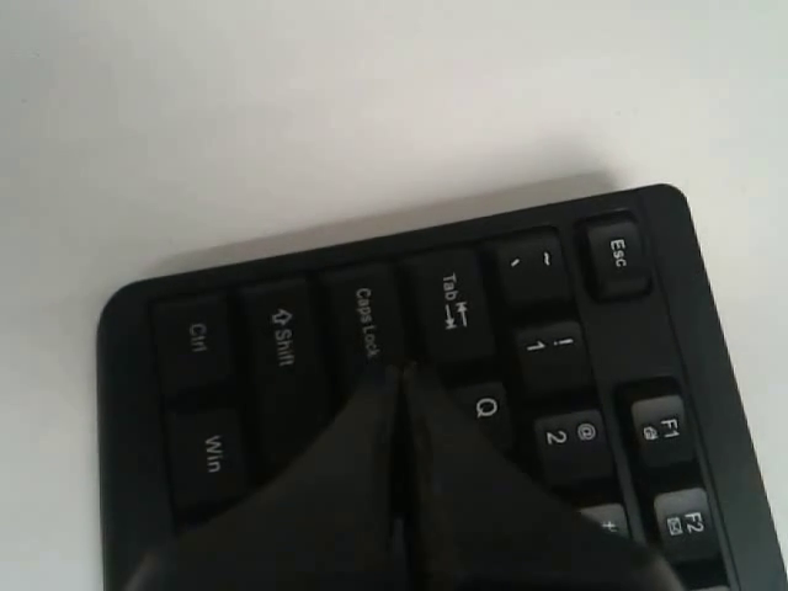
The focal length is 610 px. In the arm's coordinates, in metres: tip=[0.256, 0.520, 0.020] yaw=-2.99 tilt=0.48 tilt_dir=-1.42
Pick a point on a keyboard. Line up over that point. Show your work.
Keyboard: pixel (564, 323)
Spot straight below the gripper: (397, 424)
Error right in the image ≈ 0.035 m
Error up in the image ≈ 0.025 m
Image right, in the arm's axes = (cos(yaw), sin(yaw)) = (cos(-2.99), sin(-2.99)) = (-0.989, -0.151)
Image up, in the arm's axes = (-sin(yaw), cos(yaw)) = (0.151, -0.989)
Move = error right * image right + error up * image up = 0.035 * (-0.989, -0.151) + 0.025 * (0.151, -0.989) = (-0.031, -0.030) m
Goal = tip + move = (0.256, 0.520) + (-0.031, -0.030) = (0.225, 0.490) m
Distance to move = sqrt((-0.031)^2 + (-0.030)^2) = 0.043 m
Lined up already (within 0.02 m)? 0.043 >= 0.02, so no
